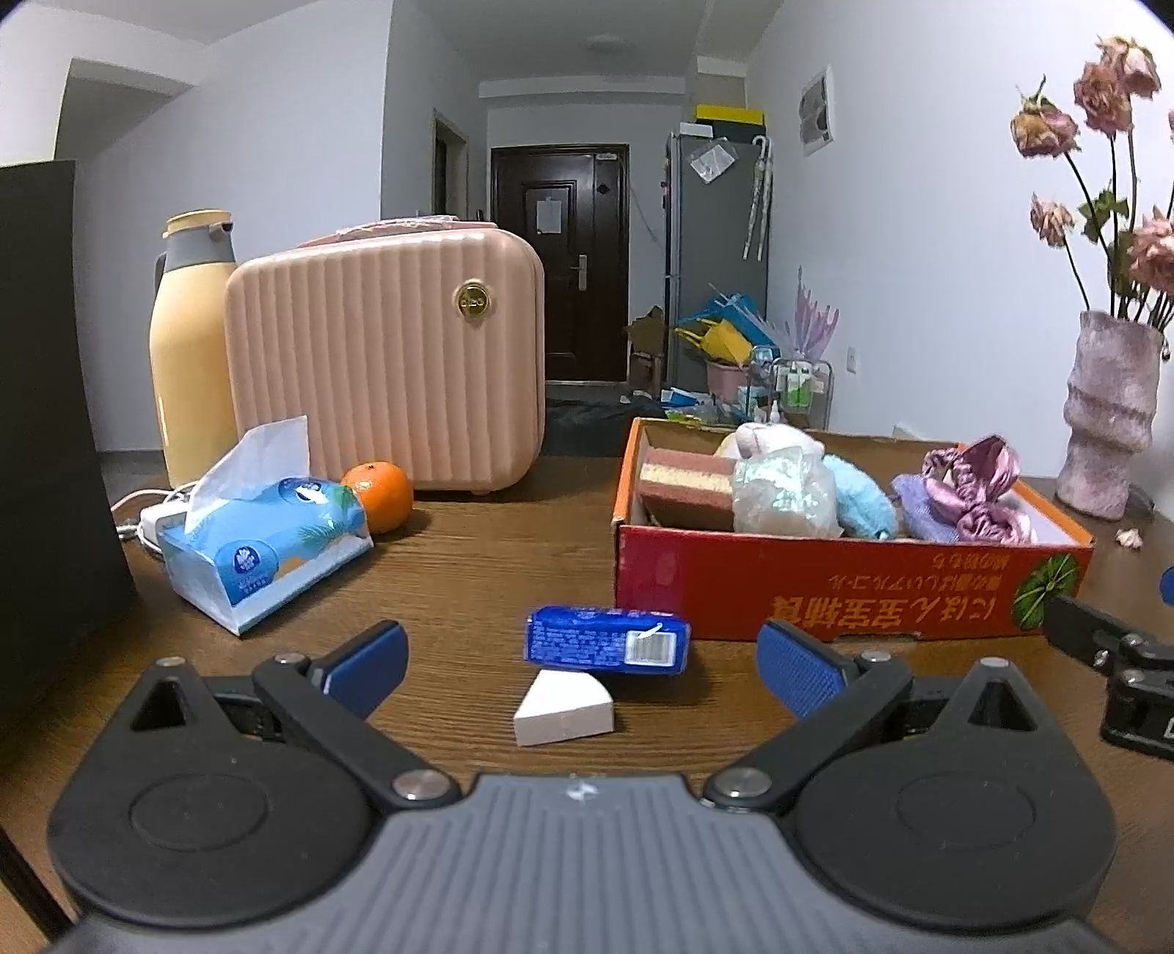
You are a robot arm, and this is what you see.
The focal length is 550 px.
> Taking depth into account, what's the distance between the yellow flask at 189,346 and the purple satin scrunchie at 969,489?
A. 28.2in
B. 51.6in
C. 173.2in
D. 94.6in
A
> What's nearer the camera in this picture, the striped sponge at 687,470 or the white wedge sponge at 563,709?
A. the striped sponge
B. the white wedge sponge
B
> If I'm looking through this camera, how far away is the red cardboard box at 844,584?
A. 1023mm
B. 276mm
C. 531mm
B
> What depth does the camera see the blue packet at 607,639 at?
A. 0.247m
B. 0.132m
A
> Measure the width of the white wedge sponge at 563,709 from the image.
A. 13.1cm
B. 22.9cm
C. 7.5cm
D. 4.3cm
D
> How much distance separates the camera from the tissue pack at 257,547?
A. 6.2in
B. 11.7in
B
